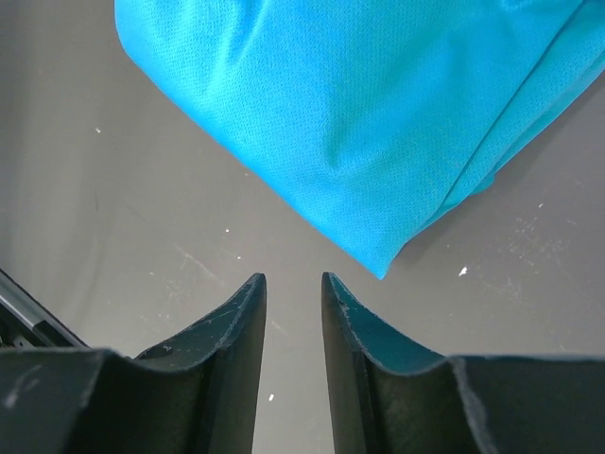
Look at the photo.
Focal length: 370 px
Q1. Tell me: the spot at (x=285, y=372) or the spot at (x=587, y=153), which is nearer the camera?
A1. spot at (x=587, y=153)

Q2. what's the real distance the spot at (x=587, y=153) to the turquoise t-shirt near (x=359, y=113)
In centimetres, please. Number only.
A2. 10.8

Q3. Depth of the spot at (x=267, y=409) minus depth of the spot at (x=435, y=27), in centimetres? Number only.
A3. 15.6

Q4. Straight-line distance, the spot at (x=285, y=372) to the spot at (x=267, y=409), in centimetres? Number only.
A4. 4.7

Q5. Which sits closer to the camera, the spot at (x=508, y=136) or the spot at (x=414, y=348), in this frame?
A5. spot at (x=414, y=348)

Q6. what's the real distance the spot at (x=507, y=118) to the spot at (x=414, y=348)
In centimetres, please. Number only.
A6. 11.8

